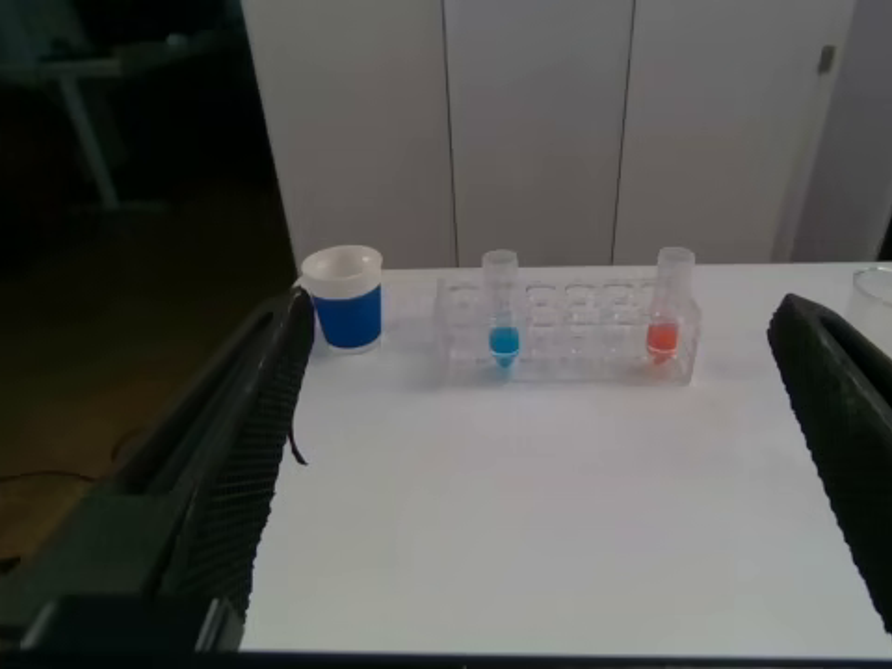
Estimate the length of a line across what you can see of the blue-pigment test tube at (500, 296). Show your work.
Physical span: about 10.6 cm
Endpoints: (499, 251), (502, 367)
Apparent span = sqrt((502 - 499)^2 + (367 - 251)^2) = 116 px
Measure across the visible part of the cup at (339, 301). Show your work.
Physical span: about 10.6 cm
Endpoints: (338, 350), (341, 246)
Apparent span = sqrt((341 - 338)^2 + (350 - 246)^2) = 104 px
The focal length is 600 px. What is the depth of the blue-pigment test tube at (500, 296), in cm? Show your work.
Distance from the camera = focal length * physical span / apparent span = 600 * 10.6 / 116 = 54.8 cm
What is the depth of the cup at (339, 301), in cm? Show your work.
Distance from the camera = focal length * physical span / apparent span = 600 * 10.6 / 104 = 61.2 cm
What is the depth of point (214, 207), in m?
3.12
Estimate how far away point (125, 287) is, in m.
2.44
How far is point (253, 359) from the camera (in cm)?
9.7
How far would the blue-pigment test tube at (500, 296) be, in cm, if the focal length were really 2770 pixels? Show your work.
Distance from the camera = focal length * physical span / apparent span = 2770 * 10.6 / 116 = 253.1 cm
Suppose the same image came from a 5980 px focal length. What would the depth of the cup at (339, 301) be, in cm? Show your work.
Distance from the camera = focal length * physical span / apparent span = 5980 * 10.6 / 104 = 609.5 cm
